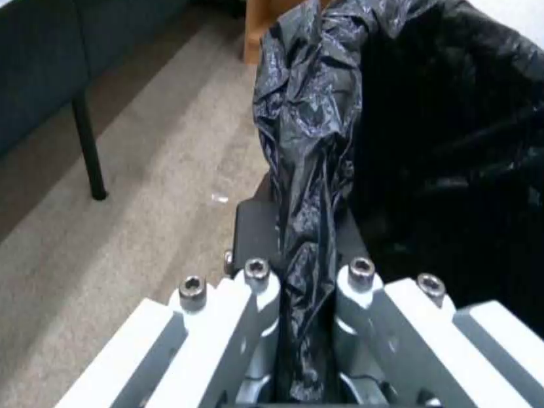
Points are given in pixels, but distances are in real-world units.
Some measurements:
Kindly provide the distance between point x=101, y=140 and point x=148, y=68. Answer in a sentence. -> distance from point x=101, y=140 to point x=148, y=68 is roughly 31.0 cm
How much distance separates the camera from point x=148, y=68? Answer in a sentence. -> The image puts point x=148, y=68 at a depth of 96.3 cm.
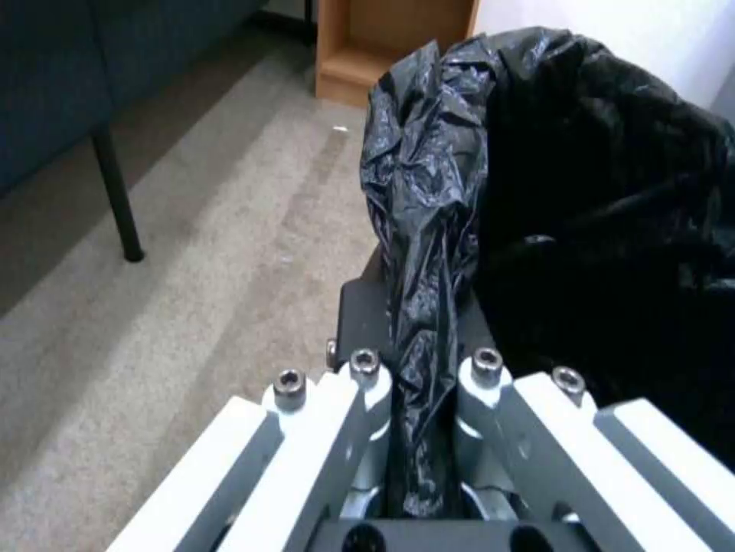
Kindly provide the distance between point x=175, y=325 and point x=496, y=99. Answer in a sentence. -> distance from point x=175, y=325 to point x=496, y=99 is roughly 52.5 cm
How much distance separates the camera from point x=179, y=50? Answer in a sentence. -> The image puts point x=179, y=50 at a depth of 59.9 cm.
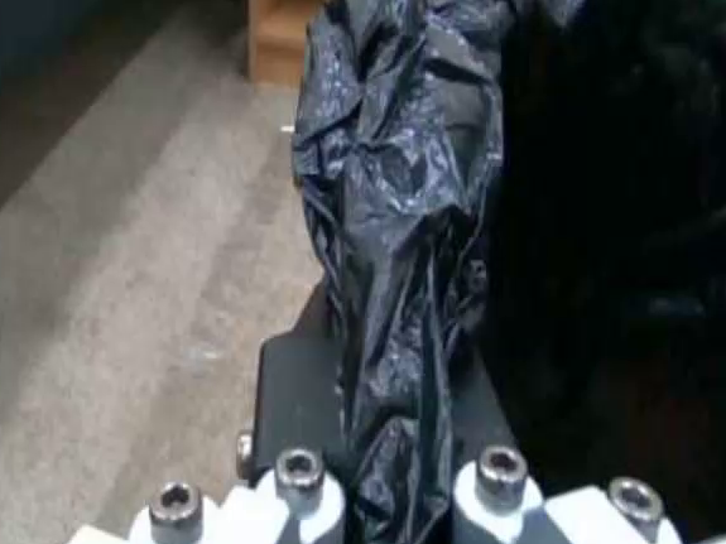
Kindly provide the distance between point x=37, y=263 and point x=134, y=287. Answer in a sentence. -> distance from point x=37, y=263 to point x=134, y=287 is roughly 12.4 cm
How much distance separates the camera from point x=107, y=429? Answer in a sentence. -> The image puts point x=107, y=429 at a depth of 55.7 cm.
